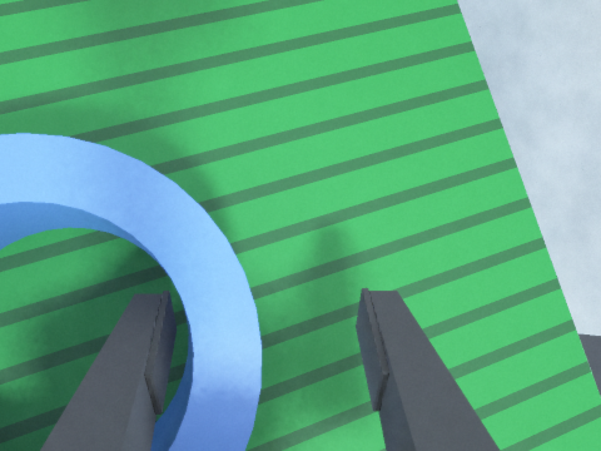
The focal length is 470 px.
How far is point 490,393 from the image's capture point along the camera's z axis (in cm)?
18.3

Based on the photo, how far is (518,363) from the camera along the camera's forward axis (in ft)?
0.616

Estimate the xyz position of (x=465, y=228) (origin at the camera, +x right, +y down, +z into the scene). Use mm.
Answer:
(64, 1, 190)

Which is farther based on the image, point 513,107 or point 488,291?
point 513,107

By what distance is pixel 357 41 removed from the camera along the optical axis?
188mm

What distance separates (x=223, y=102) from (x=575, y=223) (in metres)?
0.373

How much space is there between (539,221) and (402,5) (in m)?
0.338

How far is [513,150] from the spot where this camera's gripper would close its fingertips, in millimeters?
410

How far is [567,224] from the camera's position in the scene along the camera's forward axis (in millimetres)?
437

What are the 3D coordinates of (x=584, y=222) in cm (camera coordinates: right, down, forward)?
(23.9, -0.3, 42.1)

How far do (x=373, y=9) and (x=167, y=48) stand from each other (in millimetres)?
84

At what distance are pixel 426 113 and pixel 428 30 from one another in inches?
1.40

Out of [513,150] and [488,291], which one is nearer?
[488,291]

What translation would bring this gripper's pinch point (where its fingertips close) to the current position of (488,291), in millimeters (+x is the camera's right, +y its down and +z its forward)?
(82, 2, 56)

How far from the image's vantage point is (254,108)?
6.85 inches

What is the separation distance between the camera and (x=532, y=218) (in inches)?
7.79

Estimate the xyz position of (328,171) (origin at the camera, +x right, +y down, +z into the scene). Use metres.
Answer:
(0.010, -0.020, 0.178)

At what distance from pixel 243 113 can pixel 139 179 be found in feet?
0.226

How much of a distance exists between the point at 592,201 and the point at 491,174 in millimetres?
267

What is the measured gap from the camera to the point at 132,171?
11.3 centimetres

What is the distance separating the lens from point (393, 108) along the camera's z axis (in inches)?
7.43

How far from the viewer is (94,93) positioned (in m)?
0.160
